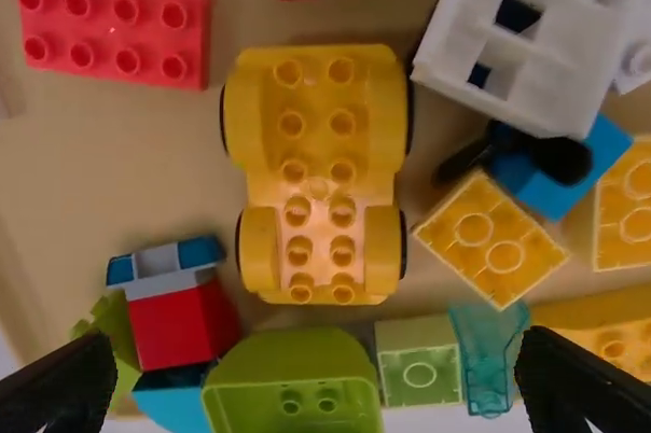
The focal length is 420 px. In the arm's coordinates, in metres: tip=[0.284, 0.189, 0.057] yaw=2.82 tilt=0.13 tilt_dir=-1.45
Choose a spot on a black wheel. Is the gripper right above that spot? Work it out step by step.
Black wheel: at (403, 218)
Where the gripper would land: (326, 237)
Offset right in the picture ≈ 0.028 m
Offset up in the picture ≈ 0.007 m
Picture right, in the arm's axes = (cos(yaw), sin(yaw)) = (cos(2.82), sin(2.82)) = (-0.949, 0.316)
Picture up, in the arm's axes = (-sin(yaw), cos(yaw)) = (-0.316, -0.949)
Move = offset right · picture right + offset up · picture up = 0.028 · (-0.949, 0.316) + 0.007 · (-0.316, -0.949) = (-0.029, 0.002) m
Goal = tip + move = (0.284, 0.189) + (-0.029, 0.002) = (0.255, 0.191) m
Length of the move = √((-0.029)² + 0.002²) = 0.029 m
Lined up (within 0.02 m)? 0.029 ≥ 0.02, so no
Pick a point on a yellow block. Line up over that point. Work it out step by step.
Yellow block: at (480, 233)
Where the gripper would land: (326, 237)
Offset right in the picture ≈ 0.055 m
Offset up in the picture ≈ 0.003 m
Picture right, in the arm's axes = (cos(yaw), sin(yaw)) = (cos(2.82), sin(2.82)) = (-0.949, 0.316)
Picture up, in the arm's axes = (-sin(yaw), cos(yaw)) = (-0.316, -0.949)
Move = offset right · picture right + offset up · picture up = 0.055 · (-0.949, 0.316) + 0.003 · (-0.316, -0.949) = (-0.053, 0.015) m
Goal = tip + move = (0.284, 0.189) + (-0.053, 0.015) = (0.231, 0.204) m
Length of the move = √((-0.053)² + 0.015²) = 0.055 m
Lined up to begin with (within 0.02 m)? 0.055 ≥ 0.02, so no
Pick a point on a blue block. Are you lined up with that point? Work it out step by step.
Blue block: at (166, 394)
Where the gripper would land: (326, 237)
Offset right in the picture ≈ -0.067 m
Offset up in the picture ≈ -0.071 m
Picture right, in the arm's axes = (cos(yaw), sin(yaw)) = (cos(2.82), sin(2.82)) = (-0.949, 0.316)
Picture up, in the arm's axes = (-sin(yaw), cos(yaw)) = (-0.316, -0.949)
Move = offset right · picture right + offset up · picture up = -0.067 · (-0.949, 0.316) + (-0.071) · (-0.316, -0.949) = (0.086, 0.046) m
Goal = tip + move = (0.284, 0.189) + (0.086, 0.046) = (0.370, 0.235) m
Length of the move = √(0.086² + 0.046²) = 0.098 m
Lined up (within 0.02 m)? 0.098 ≥ 0.02, so no
